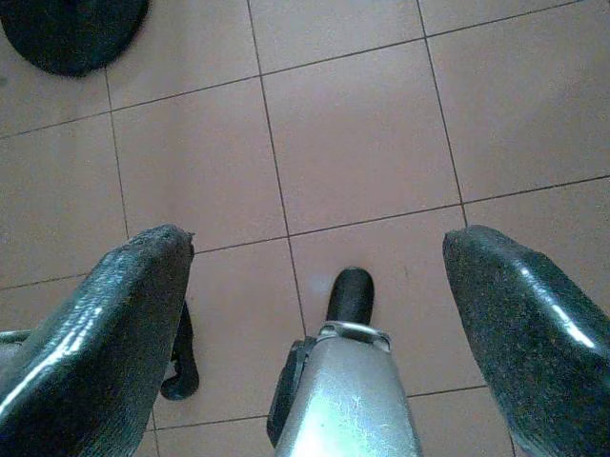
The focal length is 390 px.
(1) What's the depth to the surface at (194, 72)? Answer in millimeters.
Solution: 714 millimeters
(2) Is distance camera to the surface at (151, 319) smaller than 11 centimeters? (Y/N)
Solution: Y
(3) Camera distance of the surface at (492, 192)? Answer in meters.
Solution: 0.618 meters
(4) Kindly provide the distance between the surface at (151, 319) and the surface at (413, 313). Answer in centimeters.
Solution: 60.0 centimeters
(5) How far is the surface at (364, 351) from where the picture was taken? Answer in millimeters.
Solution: 231 millimeters
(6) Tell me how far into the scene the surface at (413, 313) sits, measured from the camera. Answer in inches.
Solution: 24.5 inches
